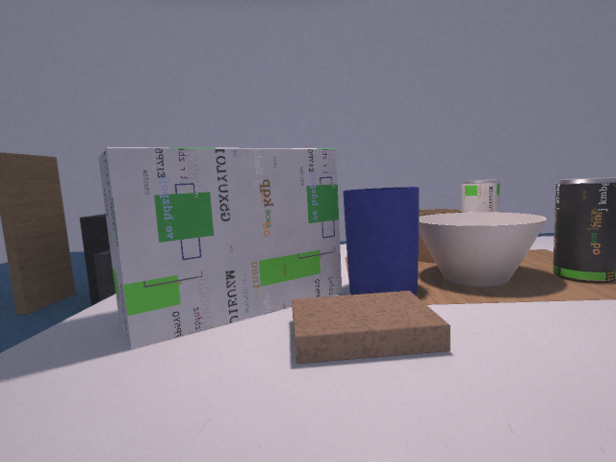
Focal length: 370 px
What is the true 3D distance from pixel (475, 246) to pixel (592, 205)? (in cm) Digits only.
14.4
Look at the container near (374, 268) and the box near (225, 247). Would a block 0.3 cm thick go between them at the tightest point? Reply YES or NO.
YES
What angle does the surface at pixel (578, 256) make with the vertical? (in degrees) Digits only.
0
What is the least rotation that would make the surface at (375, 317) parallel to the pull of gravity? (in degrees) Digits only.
90
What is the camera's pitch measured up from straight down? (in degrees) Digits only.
82
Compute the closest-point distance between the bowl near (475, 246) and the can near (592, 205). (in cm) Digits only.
2.1
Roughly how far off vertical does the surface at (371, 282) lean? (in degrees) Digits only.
2
